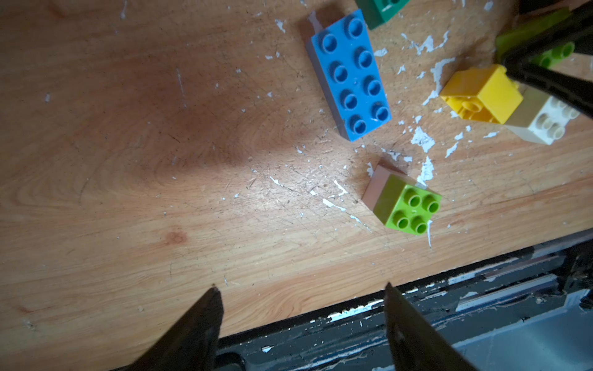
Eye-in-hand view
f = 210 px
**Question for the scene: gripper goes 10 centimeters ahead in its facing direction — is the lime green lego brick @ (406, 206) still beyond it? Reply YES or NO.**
NO

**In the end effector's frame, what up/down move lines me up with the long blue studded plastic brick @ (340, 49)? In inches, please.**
You'd move 3.8 inches up.

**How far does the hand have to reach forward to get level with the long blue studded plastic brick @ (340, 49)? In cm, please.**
About 7.7 centimeters along the axis.

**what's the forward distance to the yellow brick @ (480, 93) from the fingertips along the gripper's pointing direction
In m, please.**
About 0.076 meters.

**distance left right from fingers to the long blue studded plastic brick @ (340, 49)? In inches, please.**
0.9 inches to the right, roughly.

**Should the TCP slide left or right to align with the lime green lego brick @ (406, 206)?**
My answer: right.

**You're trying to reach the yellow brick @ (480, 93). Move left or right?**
Right, judging by the image.

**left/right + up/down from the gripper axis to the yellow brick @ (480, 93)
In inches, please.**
You'd move 4.4 inches to the right and 2.9 inches up.

